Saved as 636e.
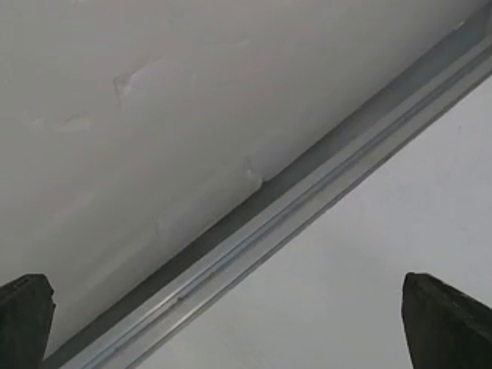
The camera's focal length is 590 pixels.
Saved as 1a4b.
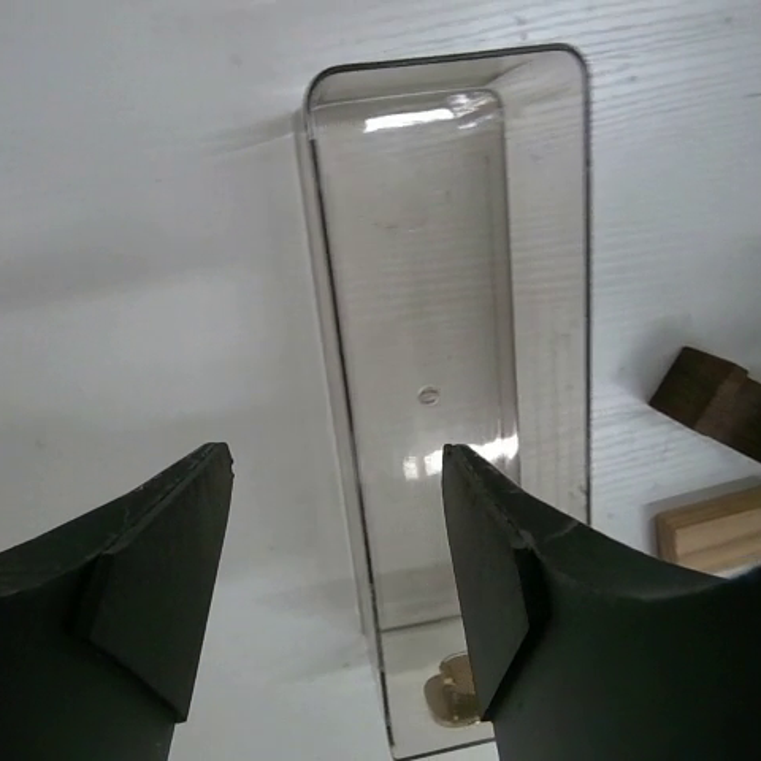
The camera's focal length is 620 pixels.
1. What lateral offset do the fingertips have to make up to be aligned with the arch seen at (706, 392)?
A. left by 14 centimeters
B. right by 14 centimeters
B
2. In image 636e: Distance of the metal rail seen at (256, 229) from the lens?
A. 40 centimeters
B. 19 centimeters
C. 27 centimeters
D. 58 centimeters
A
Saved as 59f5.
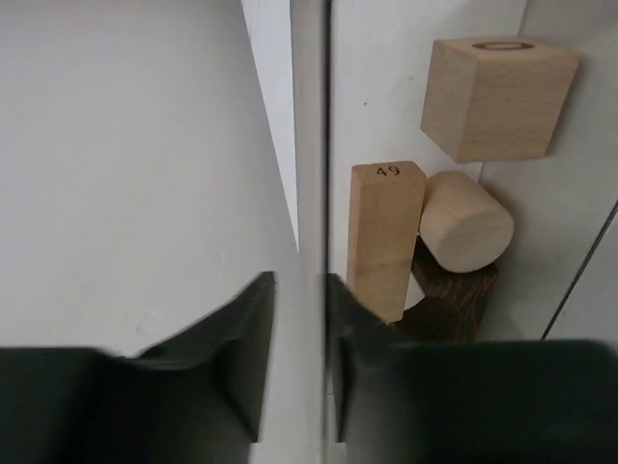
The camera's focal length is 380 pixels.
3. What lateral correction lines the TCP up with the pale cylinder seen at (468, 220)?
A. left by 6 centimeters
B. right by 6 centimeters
B
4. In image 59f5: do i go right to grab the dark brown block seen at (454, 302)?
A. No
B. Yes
B
